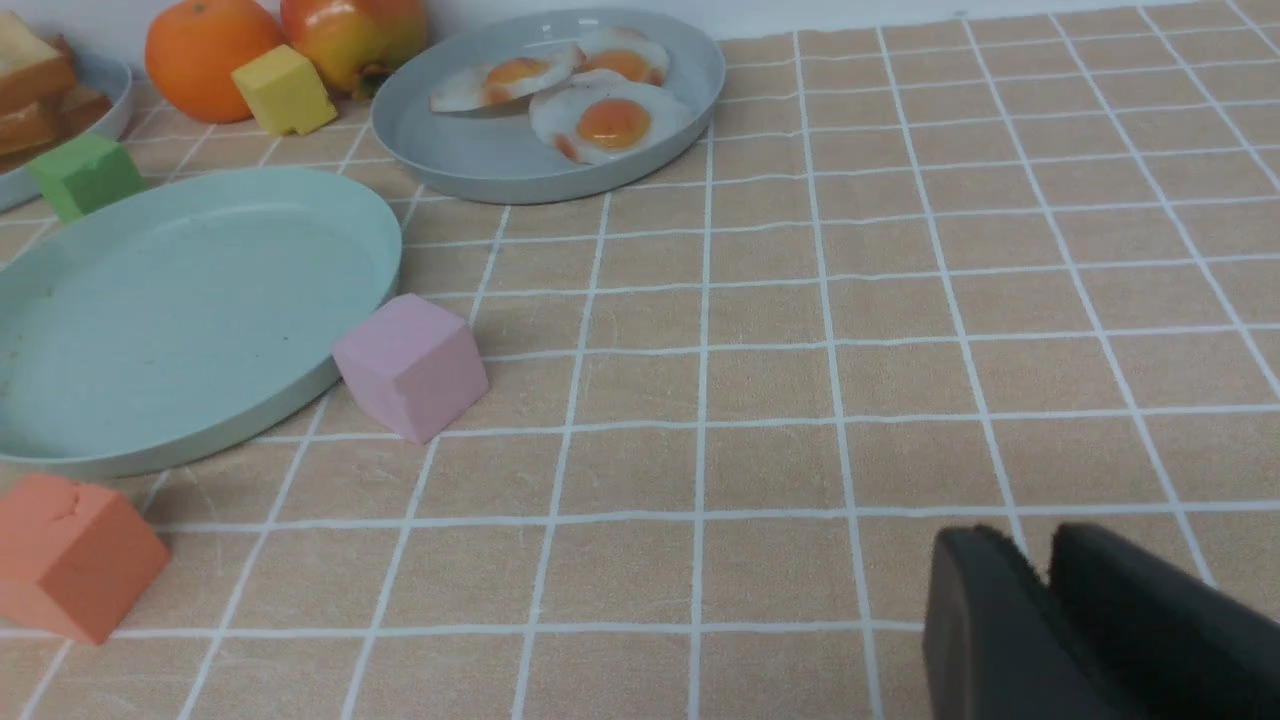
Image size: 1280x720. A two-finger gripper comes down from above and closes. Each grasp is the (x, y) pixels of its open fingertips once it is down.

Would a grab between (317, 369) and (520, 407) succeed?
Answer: No

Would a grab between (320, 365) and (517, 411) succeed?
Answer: No

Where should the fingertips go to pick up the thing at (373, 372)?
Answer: [[338, 416], [494, 357]]

